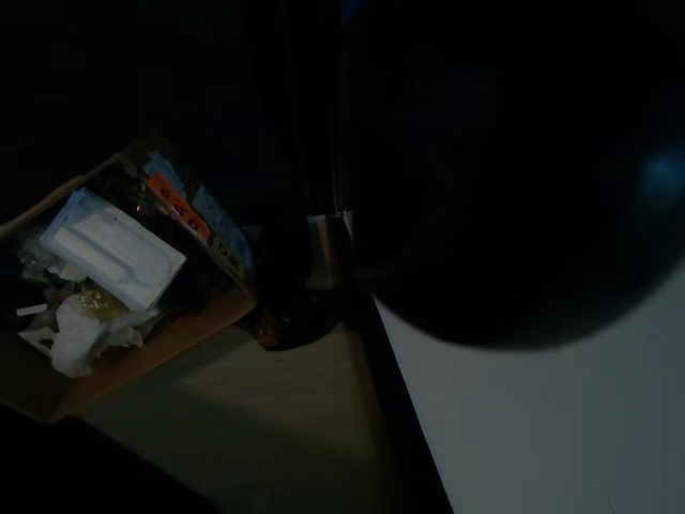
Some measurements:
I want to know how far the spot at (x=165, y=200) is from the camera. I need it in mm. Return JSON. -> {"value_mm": 527}
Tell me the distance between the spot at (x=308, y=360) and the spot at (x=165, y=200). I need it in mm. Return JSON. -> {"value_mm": 461}
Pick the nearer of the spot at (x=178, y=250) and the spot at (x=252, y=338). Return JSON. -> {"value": "spot at (x=178, y=250)"}
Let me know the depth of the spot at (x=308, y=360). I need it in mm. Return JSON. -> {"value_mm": 866}
